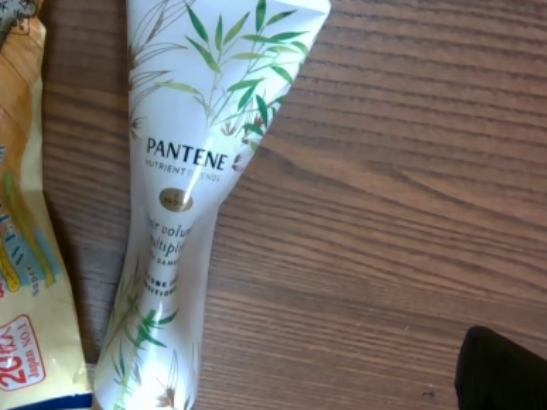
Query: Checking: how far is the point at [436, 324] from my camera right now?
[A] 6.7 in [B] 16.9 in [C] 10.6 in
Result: C
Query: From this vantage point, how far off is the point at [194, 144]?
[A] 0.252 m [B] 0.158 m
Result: B
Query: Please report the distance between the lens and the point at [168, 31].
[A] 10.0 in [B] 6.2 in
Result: B
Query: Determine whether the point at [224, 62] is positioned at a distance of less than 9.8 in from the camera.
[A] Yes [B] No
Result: A
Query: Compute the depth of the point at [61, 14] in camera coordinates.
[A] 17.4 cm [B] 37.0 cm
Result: A
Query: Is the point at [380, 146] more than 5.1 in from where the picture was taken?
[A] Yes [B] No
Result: A
